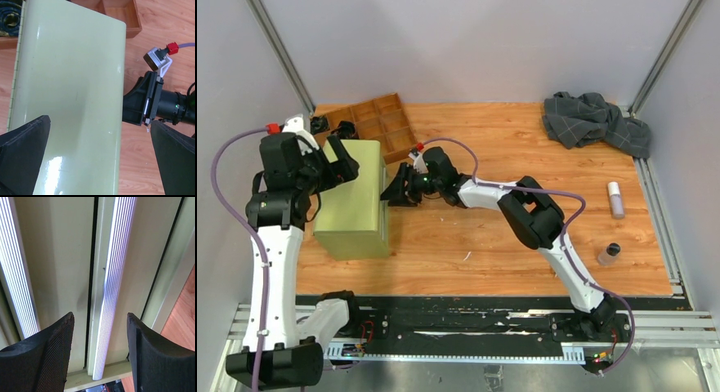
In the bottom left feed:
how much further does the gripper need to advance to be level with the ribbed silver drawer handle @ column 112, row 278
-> 6 mm
